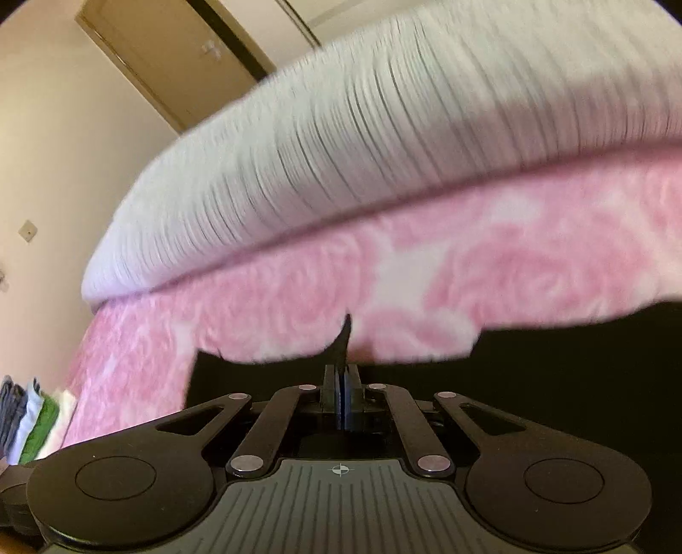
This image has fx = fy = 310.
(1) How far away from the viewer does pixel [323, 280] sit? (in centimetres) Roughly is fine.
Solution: about 25 cm
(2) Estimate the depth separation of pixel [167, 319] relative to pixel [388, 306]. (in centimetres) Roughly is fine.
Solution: about 19 cm
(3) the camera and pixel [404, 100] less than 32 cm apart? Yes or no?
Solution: yes
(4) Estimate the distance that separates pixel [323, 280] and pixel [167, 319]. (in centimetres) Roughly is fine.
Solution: about 26 cm
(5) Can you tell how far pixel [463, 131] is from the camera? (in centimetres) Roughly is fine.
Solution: about 18 cm
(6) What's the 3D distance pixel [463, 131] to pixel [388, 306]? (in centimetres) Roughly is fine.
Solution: about 13 cm
